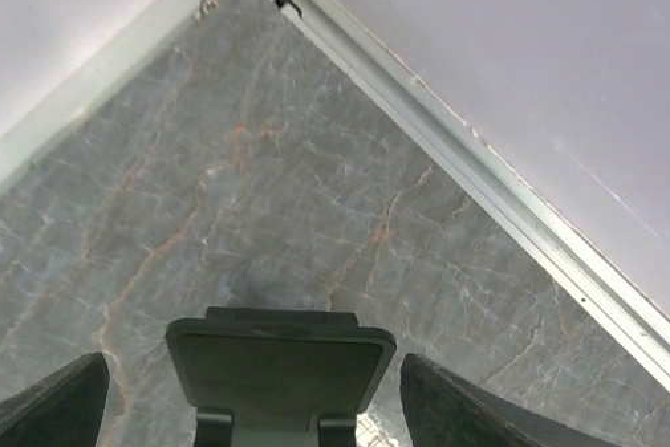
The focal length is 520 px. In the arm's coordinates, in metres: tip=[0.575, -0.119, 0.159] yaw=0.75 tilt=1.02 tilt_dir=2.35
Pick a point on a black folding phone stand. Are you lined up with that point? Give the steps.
Black folding phone stand: at (277, 383)
Going straight down, the gripper lands at: (254, 366)
Error right in the picture ≈ 0.007 m
Error up in the picture ≈ -0.006 m
Picture right, in the arm's axes = (cos(yaw), sin(yaw)) = (cos(0.75), sin(0.75)) = (0.732, 0.682)
Picture up, in the arm's axes = (-sin(yaw), cos(yaw)) = (-0.682, 0.732)
Move = error right × picture right + error up × picture up = 0.007 × (0.732, 0.682) + (-0.006) × (-0.682, 0.732) = (0.009, 0.000) m
Target = tip + move = (0.575, -0.119) + (0.009, 0.000) = (0.584, -0.119) m
Length of the move = √(0.009² + 0.000²) = 0.009 m
Lined up (within 0.02 m)? 0.009 < 0.02, so yes
